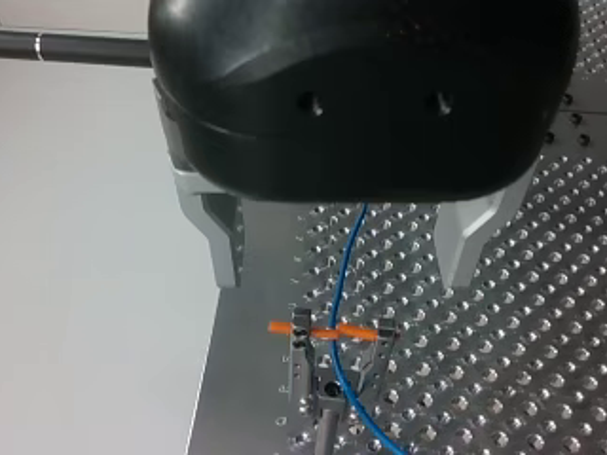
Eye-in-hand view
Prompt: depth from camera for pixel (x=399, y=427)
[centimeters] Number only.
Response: 32.5

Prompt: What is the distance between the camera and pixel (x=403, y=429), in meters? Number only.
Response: 0.323

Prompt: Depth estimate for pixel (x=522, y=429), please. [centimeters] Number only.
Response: 32.6

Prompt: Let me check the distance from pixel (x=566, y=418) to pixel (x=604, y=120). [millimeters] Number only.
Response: 308

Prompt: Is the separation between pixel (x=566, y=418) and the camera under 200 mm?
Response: Nope.

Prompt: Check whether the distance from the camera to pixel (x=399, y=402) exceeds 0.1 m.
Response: Yep.

